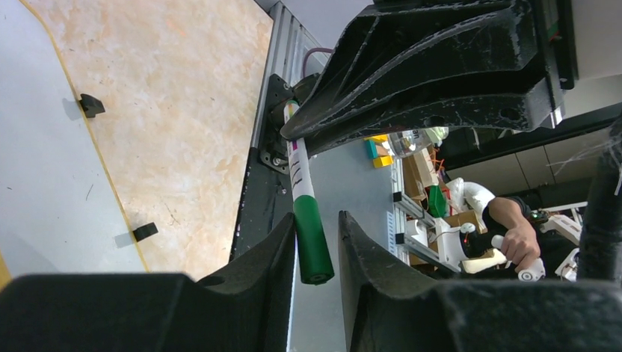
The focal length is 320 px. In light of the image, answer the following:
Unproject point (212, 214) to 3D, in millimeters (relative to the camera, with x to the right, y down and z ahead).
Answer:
(-135, 53, 448)

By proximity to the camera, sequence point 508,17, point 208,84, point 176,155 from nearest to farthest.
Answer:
point 508,17
point 176,155
point 208,84

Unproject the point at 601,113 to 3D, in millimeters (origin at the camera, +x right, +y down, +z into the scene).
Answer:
(3345, -723, 3616)

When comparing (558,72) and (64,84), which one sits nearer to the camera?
(558,72)

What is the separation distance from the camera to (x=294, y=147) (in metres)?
0.175

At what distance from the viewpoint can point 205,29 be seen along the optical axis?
528 mm

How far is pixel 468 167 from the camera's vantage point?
4.302 meters

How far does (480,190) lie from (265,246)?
11.039 ft

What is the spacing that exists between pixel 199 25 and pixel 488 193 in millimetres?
3182

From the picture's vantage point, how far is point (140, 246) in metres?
0.361

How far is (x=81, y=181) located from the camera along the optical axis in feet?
0.832

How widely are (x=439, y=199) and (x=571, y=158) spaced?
8.314ft

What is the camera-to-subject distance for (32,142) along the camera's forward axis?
8.14 inches

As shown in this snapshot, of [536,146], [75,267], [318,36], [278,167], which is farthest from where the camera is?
[536,146]

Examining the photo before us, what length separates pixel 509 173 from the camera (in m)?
4.172

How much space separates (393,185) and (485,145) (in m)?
3.914

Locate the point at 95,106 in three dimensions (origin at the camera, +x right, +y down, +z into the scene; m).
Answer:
(-0.223, -0.072, 0.335)

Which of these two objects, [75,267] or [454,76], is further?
[75,267]

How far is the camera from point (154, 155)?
0.402 m

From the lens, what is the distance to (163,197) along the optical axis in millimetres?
398

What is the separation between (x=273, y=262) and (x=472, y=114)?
0.362 ft

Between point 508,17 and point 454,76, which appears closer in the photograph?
point 508,17

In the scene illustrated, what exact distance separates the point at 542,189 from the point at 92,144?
5016 millimetres
